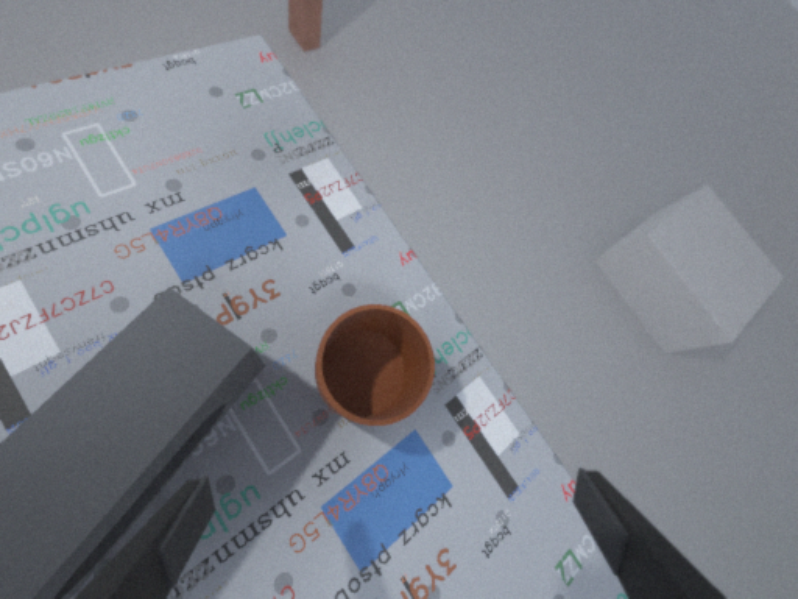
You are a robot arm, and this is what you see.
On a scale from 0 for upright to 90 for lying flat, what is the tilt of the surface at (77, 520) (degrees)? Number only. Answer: 90
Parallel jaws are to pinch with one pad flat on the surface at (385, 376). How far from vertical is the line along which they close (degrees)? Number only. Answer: 0
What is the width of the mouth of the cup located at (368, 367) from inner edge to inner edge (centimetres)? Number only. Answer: 5.0
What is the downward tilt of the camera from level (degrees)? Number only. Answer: 67
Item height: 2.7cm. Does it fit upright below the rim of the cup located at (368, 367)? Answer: yes
